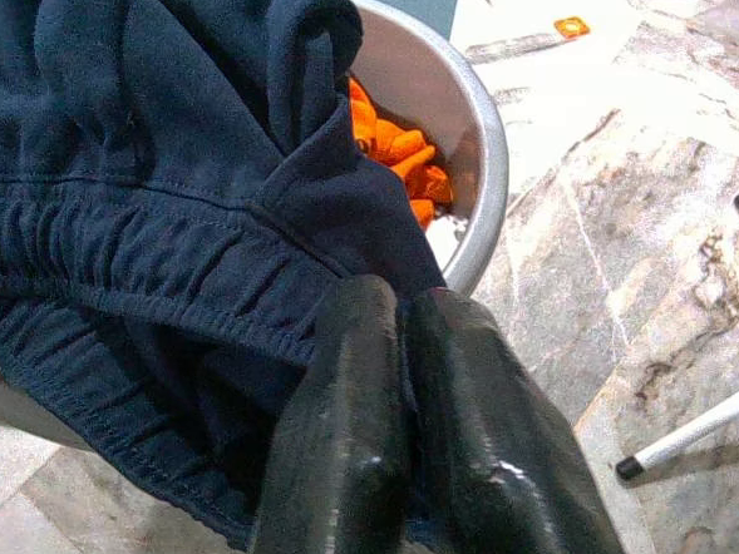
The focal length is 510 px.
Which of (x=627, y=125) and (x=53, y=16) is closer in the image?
(x=53, y=16)

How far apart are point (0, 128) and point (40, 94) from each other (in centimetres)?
1.5

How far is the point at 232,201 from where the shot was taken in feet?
0.437

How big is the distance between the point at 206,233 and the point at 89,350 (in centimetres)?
4.8

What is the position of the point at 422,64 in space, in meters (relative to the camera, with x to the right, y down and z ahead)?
(0.034, -0.137, 0.328)

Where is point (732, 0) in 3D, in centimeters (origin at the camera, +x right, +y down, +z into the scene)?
(89.6, -68.4, 126.3)

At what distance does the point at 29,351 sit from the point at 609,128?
114.9cm

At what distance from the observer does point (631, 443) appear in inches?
29.71

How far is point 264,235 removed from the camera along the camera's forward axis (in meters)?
0.127

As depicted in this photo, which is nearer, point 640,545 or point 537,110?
point 640,545

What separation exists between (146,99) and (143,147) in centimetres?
1.3

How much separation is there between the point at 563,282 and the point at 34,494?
902 mm

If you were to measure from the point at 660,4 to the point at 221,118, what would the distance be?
4.949ft

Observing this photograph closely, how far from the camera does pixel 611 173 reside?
3.299ft

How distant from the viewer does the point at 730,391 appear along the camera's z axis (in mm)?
787

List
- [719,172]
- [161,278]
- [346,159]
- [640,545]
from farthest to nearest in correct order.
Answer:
[719,172] > [640,545] > [346,159] > [161,278]

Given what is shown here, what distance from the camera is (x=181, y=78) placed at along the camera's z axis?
141 mm

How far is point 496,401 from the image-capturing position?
0.205ft

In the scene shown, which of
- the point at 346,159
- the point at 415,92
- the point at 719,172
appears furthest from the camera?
the point at 719,172

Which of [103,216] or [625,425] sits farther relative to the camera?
[625,425]

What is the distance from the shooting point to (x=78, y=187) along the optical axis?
0.140 meters

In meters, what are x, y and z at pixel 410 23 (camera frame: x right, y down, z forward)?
(0.027, -0.162, 0.325)

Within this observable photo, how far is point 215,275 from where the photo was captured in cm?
12.1
